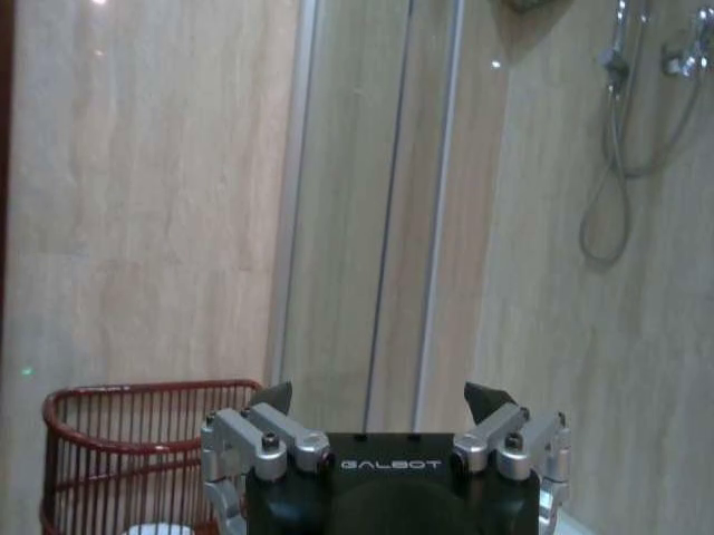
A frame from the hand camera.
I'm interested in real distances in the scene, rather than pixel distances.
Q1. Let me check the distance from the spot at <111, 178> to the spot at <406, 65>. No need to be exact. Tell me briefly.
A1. About 61 cm apart.

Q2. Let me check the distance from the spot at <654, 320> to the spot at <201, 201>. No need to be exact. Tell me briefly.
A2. About 121 cm apart.

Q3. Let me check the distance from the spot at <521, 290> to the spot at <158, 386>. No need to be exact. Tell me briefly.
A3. About 115 cm apart.

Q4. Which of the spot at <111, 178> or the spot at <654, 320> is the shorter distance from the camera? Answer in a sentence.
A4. It's the spot at <111, 178>.

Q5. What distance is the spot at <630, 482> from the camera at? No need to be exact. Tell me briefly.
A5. Roughly 101 cm.

